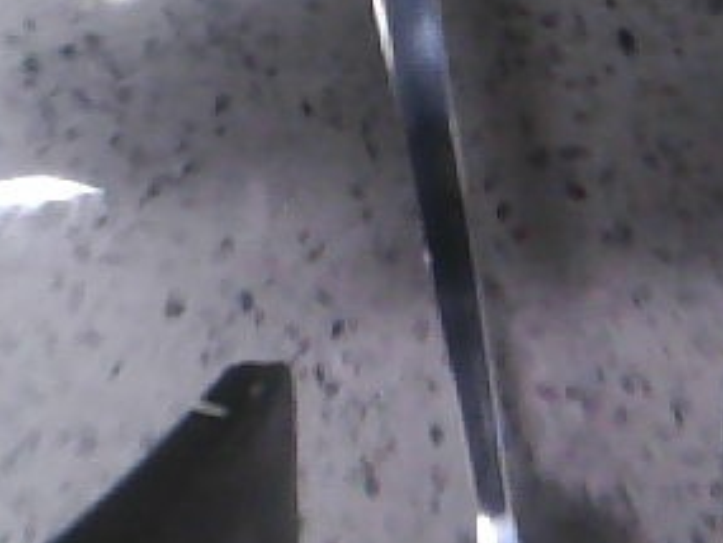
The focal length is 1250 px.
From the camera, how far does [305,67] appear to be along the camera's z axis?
0.155 meters

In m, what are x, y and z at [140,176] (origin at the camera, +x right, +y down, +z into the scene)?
(-0.027, -0.012, 0.159)

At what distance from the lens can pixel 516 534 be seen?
0.179 meters

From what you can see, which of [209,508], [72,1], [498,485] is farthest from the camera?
[498,485]

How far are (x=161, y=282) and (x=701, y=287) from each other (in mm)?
71

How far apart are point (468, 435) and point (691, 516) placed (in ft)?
0.116

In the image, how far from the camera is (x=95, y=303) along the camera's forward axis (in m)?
0.164

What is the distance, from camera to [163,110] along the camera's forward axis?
0.156 meters

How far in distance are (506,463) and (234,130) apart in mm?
59

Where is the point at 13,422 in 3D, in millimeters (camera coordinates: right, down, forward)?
(-44, 18, 169)

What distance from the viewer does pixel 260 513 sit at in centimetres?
10.5

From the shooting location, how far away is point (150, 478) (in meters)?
0.095

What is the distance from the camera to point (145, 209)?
0.160m

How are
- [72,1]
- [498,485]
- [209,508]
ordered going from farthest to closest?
1. [498,485]
2. [72,1]
3. [209,508]

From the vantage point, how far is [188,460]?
0.319 feet

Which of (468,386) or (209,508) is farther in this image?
(468,386)

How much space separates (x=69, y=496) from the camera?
17.3 centimetres

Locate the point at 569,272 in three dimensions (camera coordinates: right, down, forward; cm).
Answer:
(2.8, 0.0, 16.6)

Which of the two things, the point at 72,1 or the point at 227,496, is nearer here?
the point at 227,496

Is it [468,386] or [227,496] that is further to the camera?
[468,386]

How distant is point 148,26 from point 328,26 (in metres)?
0.021

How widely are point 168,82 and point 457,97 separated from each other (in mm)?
36
